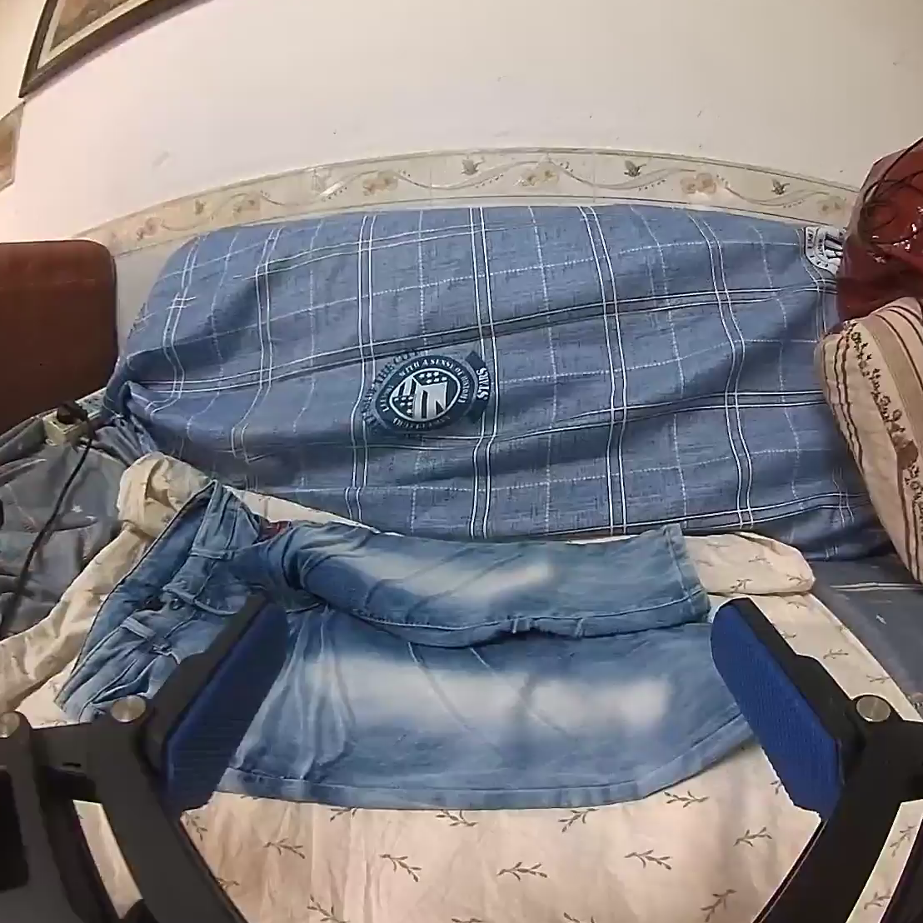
**Could you figure out which of the blue plaid blanket and the striped pillow is farther away?**
blue plaid blanket

**What is the longest measurement of the round logo? [centimeters] Digits only.**
15.3

**Work out how far the round logo near (x=414, y=395) is from the blue plaid blanket near (x=493, y=372). [centimeters] Digits only.**
10.0

**What's the depth to the round logo? [centimeters] Digits only.**
61.3

